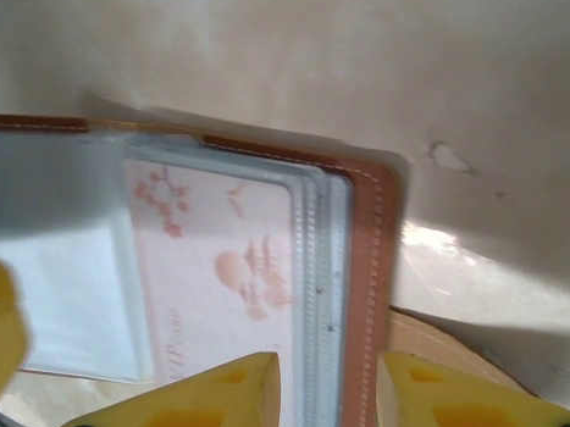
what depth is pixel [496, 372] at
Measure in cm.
11.9

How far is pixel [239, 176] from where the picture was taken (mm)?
124

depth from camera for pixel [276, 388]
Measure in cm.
8.9

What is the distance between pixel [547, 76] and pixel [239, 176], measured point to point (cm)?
7.4

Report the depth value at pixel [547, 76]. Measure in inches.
3.5

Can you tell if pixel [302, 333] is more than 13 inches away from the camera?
No

